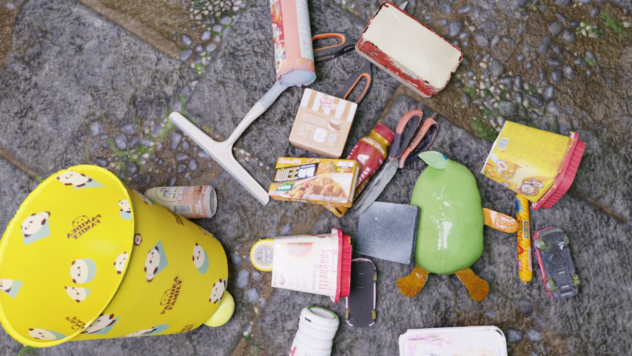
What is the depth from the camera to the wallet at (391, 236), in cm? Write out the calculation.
Edge pixels: (357, 228), (416, 236)
Physical span across the view ≈ 10.1 cm
Span in the image = √((416 - 357)² + (236 - 228)²) = 60 px
Focal length ≈ 450 px
Depth = focal length × physical span / span in the image = 450 × 10.1 / 60 = 75.8 cm
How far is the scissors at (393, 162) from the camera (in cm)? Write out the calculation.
Edge pixels: (416, 109), (359, 214)
Physical span across the view ≈ 20.5 cm
Span in the image = √((416 - 359)² + (214 - 109)²) = 119 px
Depth = focal length × physical span / span in the image = 450 × 20.5 / 119 = 77.5 cm
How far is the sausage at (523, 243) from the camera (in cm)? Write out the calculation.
Edge pixels: (521, 195), (525, 282)
Physical span across the view ≈ 15.1 cm
Span in the image = √((525 - 521)² + (282 - 195)²) = 87 px
Depth = focal length × physical span / span in the image = 450 × 15.1 / 87 = 78.1 cm
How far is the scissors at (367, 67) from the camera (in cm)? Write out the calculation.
Edge pixels: (404, 1), (358, 103)
Physical span across the view ≈ 20.4 cm
Span in the image = √((404 - 358)² + (103 - 1)²) = 112 px
Depth = focal length × physical span / span in the image = 450 × 20.4 / 112 = 82.0 cm
